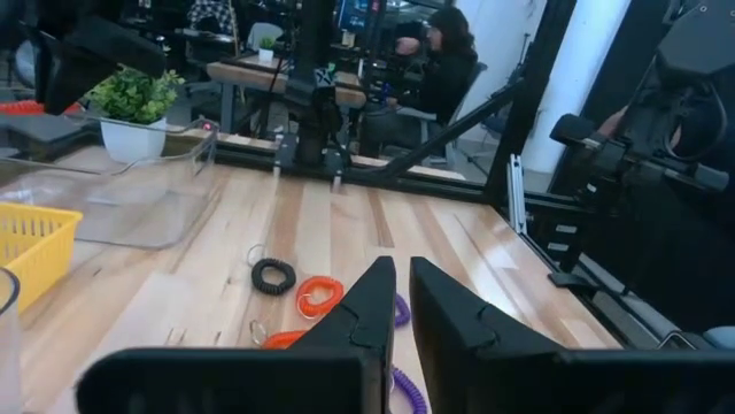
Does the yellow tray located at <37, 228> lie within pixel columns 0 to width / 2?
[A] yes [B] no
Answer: A
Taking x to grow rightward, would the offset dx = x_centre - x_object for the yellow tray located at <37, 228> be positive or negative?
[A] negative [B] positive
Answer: B
